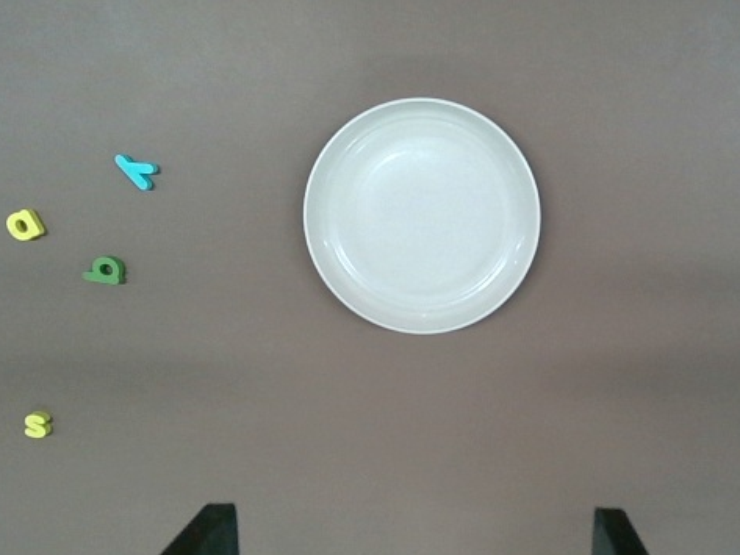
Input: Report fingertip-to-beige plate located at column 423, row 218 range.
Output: It's 15.2 in.
